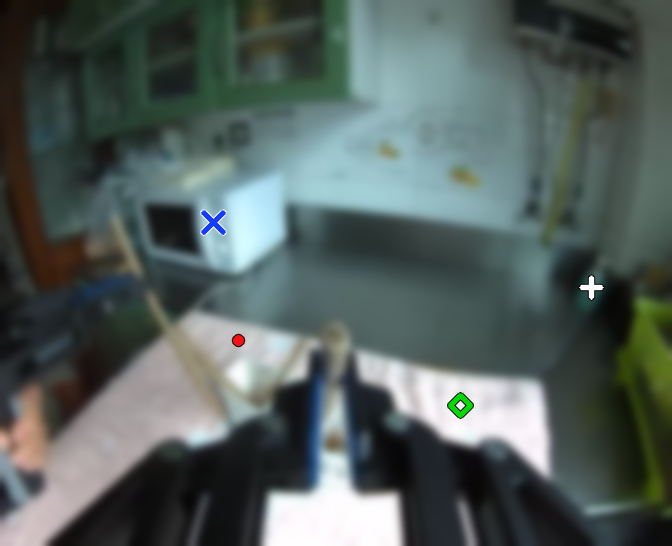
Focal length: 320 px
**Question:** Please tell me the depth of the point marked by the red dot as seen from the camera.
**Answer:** 0.639 m

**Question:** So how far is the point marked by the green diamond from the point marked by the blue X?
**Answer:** 0.732 m

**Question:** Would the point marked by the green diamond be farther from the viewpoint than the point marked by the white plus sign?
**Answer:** no

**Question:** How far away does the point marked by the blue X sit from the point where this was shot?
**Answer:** 0.820 m

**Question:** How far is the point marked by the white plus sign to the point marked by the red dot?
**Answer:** 0.943 m

